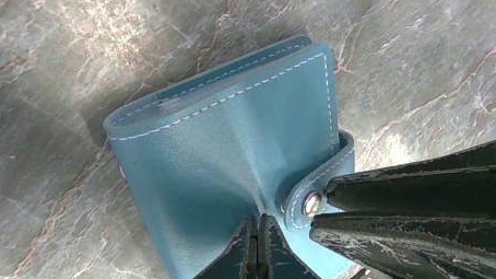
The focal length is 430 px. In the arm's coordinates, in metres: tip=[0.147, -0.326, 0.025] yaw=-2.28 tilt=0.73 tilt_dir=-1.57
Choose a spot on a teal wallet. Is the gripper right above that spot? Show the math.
Teal wallet: at (240, 140)
Spot straight below the gripper: (229, 206)
Offset right in the image ~ -0.007 m (measured parallel to the ground, though from here the point appears right of the landing spot)
Offset up in the image ~ 0.034 m
Image right, in the arm's axes = (cos(yaw), sin(yaw)) = (cos(-2.28), sin(-2.28)) = (-0.651, -0.759)
Image up, in the arm's axes = (-sin(yaw), cos(yaw)) = (0.759, -0.651)
Move = offset right * image right + offset up * image up = -0.007 * (-0.651, -0.759) + 0.034 * (0.759, -0.651) = (0.030, -0.017) m
New position = tip + move = (0.147, -0.326) + (0.030, -0.017) = (0.177, -0.343) m
Length of the move = sqrt(0.030**2 + (-0.017)**2) = 0.034 m
Lined up (within 0.02 m)? 0.034 >= 0.02, so no
